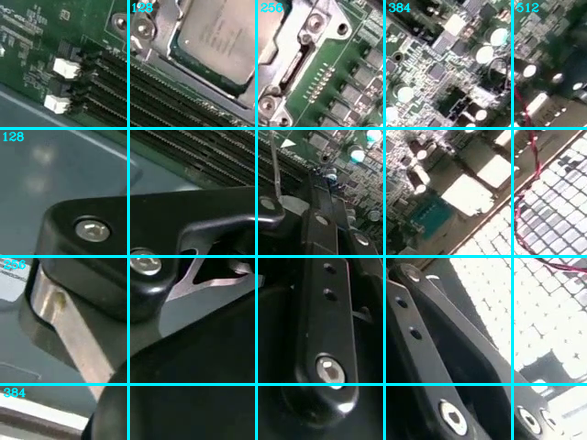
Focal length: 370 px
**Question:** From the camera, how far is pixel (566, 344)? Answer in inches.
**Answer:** Pixel (566, 344) sits about 5.2 inches away.

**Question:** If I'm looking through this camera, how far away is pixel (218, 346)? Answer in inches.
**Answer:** I'd estimate 2.6 inches.

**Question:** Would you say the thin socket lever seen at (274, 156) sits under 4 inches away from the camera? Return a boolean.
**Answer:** false

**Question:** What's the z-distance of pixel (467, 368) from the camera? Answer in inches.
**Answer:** 3.6 inches, roughly.

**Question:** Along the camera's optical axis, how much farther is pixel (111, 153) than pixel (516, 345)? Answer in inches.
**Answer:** 2.2 inches, approximately.

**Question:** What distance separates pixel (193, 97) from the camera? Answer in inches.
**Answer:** Its depth is about 7.8 inches.

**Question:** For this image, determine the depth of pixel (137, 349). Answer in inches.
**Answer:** Depth: 2.6 inches.

